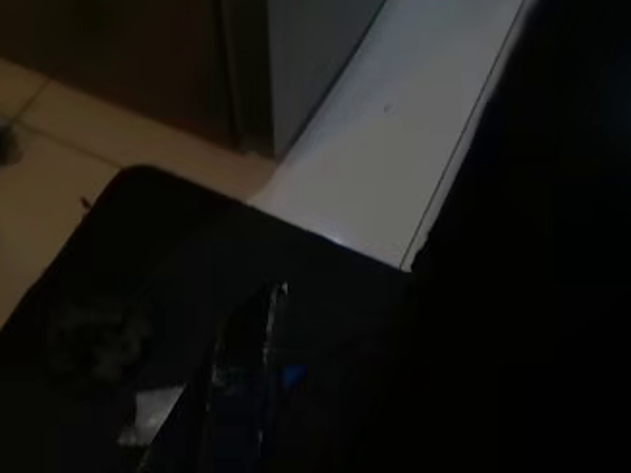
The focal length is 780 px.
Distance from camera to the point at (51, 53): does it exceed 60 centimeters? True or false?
True

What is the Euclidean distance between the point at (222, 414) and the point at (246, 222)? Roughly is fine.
Approximately 79 centimeters

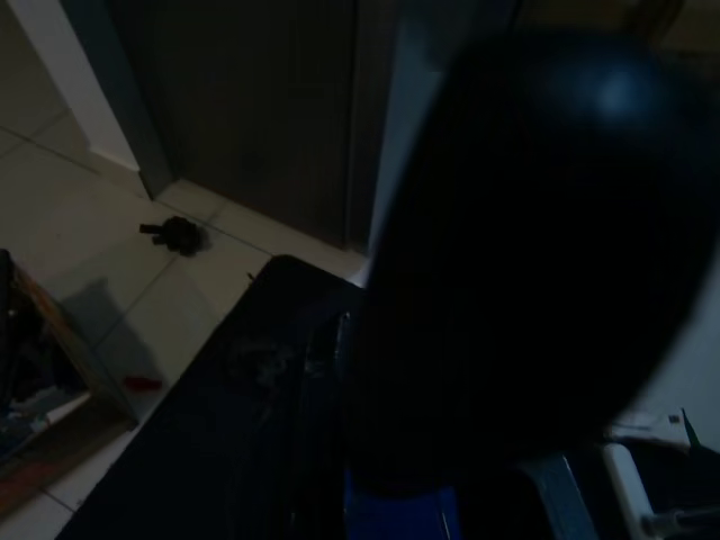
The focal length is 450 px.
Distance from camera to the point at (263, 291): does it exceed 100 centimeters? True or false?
False

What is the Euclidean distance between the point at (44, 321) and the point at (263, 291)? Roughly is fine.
Approximately 34 centimeters

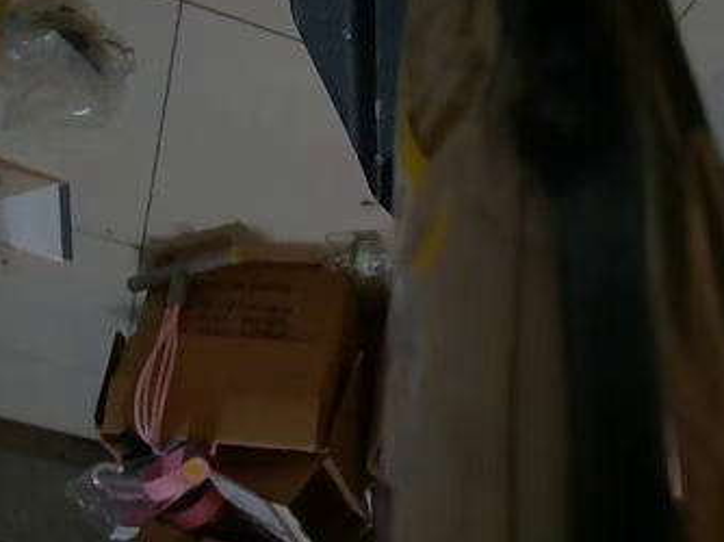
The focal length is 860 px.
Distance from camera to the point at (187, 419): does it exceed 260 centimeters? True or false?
False

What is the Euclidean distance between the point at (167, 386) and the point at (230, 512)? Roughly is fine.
Approximately 24 centimeters

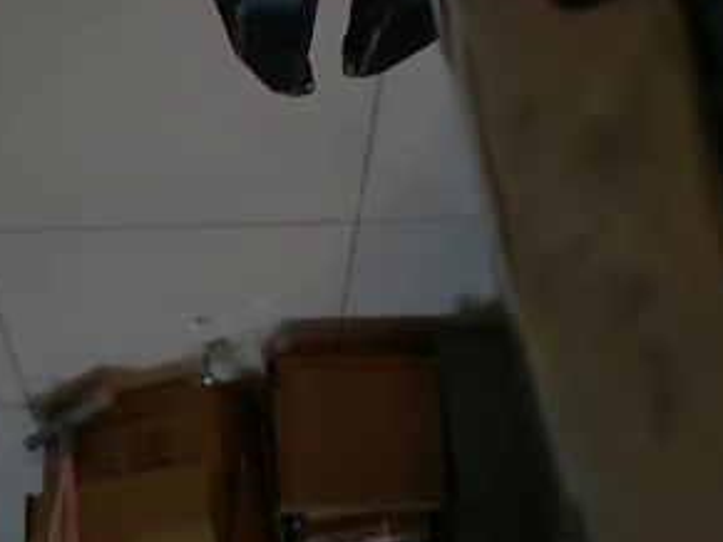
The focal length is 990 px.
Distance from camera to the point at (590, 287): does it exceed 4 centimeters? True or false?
True

